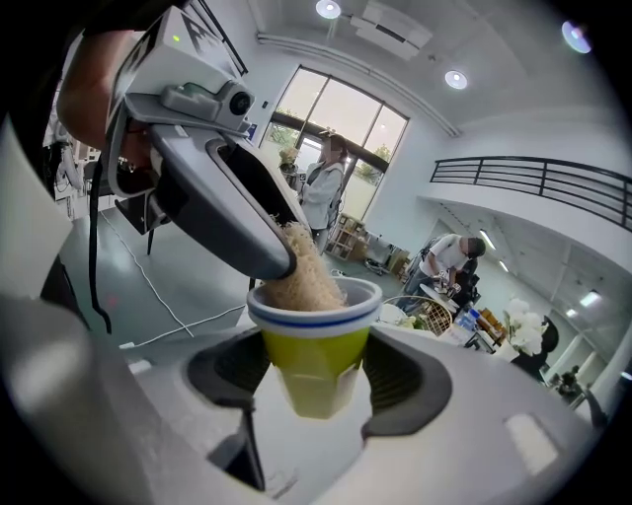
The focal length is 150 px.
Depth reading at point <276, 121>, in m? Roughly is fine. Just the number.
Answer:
3.1
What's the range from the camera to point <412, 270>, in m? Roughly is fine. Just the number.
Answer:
1.8
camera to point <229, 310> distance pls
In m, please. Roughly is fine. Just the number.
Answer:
1.3
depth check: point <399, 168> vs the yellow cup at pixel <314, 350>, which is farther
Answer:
point <399, 168>
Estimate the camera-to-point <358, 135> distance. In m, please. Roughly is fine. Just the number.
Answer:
3.4
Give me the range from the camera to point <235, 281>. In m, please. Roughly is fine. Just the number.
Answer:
1.6
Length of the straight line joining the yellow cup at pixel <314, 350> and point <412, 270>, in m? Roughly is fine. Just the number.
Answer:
2.1
